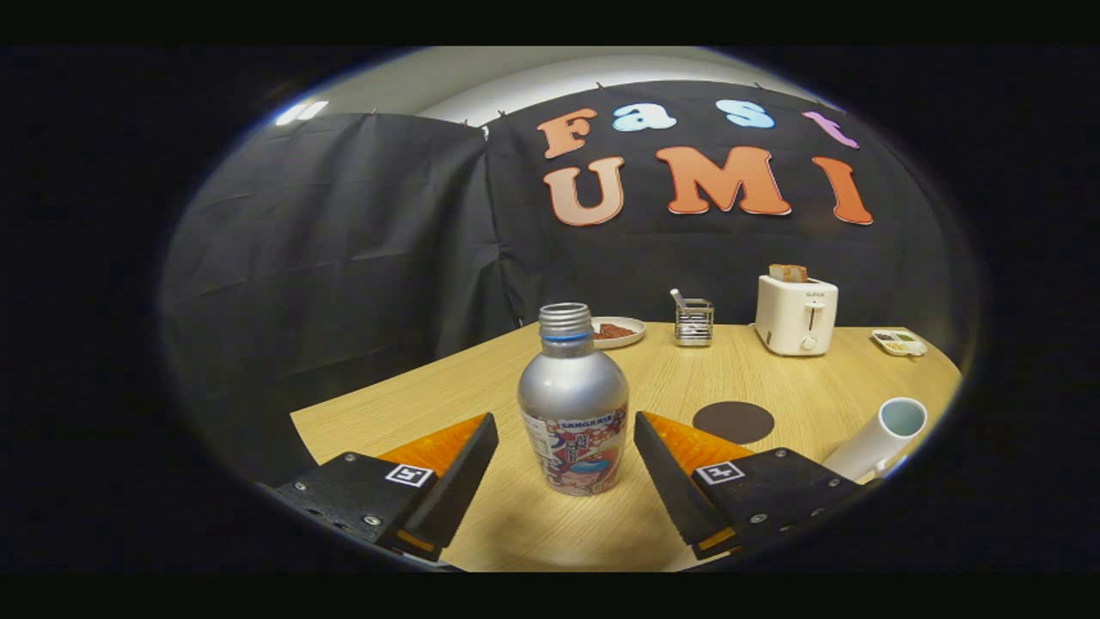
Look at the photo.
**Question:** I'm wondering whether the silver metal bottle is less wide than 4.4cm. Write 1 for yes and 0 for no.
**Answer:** 0

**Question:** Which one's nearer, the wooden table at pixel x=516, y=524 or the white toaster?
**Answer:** the wooden table

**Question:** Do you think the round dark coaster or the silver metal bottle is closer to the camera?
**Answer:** the silver metal bottle

